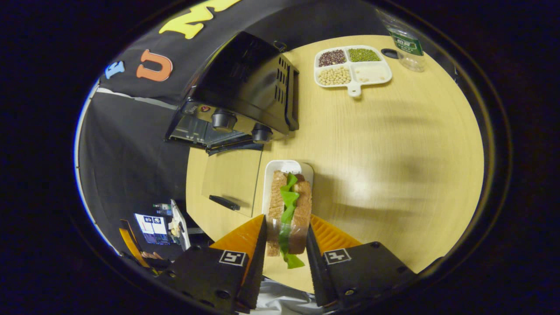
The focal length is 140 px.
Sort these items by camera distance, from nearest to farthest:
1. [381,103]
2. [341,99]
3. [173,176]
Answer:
[381,103] < [341,99] < [173,176]

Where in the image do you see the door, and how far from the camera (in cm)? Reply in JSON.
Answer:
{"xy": [232, 179], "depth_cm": 39.4}

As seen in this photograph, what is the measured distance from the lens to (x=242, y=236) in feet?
0.313

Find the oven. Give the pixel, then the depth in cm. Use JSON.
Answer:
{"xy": [245, 83], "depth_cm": 17.0}

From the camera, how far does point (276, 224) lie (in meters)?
0.118

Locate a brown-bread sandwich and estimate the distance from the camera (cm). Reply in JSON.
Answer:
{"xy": [288, 205], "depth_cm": 11.9}

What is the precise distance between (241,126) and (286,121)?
0.084 m

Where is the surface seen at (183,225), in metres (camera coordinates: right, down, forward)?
(-0.716, 0.534, 0.735)

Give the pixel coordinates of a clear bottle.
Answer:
(405, 41)

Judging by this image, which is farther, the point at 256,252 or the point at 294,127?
the point at 294,127

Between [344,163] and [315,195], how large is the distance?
0.078 m

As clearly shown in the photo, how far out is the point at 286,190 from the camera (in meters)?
0.130

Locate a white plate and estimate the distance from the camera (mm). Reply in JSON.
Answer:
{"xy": [284, 167], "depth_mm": 245}

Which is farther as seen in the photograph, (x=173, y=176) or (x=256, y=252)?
(x=173, y=176)

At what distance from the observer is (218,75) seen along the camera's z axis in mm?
137

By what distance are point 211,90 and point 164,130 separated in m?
0.967

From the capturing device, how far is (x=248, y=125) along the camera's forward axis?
0.205 meters

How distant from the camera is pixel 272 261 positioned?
254 millimetres

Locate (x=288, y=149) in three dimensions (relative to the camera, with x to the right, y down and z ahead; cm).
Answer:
(1.3, -2.4, 28.0)

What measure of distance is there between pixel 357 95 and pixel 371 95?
0.096 feet

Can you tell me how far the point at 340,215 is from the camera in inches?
7.59

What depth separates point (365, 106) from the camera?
187 mm
